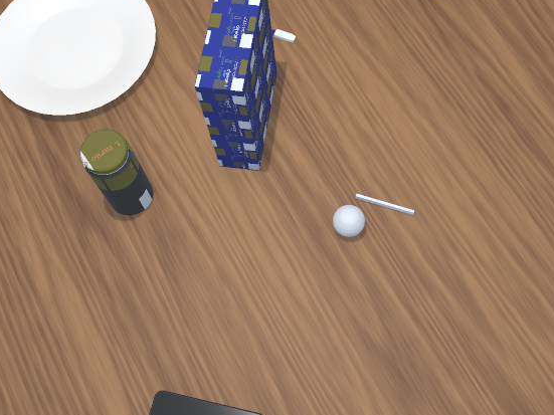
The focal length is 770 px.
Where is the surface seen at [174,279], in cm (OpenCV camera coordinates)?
(-13.8, 9.7, 103.3)

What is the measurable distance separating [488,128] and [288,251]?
1.106 feet

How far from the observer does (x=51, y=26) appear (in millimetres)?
1198

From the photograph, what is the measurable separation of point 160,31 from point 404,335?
1.940ft

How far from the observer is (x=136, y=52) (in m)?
1.159

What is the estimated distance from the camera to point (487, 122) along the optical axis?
1090 mm

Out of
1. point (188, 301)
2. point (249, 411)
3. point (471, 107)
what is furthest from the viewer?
point (471, 107)

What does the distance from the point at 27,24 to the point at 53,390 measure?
1.870 feet

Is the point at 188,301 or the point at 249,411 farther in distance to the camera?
the point at 188,301

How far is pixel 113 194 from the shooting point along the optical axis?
0.998 metres

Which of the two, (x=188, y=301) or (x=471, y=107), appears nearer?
(x=188, y=301)

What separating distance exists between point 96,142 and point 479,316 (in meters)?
0.533

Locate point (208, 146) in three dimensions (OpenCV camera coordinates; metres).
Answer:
(-0.099, -0.088, 1.105)

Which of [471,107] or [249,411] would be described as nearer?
[249,411]

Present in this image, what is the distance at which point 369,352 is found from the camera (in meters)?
0.979

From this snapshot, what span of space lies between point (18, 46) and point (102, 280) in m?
0.409

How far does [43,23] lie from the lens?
1.201 meters

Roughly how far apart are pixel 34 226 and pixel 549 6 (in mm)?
826

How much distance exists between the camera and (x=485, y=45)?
3.734 ft

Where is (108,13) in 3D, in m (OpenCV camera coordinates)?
(-0.265, -0.304, 1.200)

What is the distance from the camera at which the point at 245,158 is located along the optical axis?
3.451 ft

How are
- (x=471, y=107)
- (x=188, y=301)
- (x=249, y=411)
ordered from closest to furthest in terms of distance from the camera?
1. (x=249, y=411)
2. (x=188, y=301)
3. (x=471, y=107)

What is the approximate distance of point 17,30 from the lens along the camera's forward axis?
1.190 metres
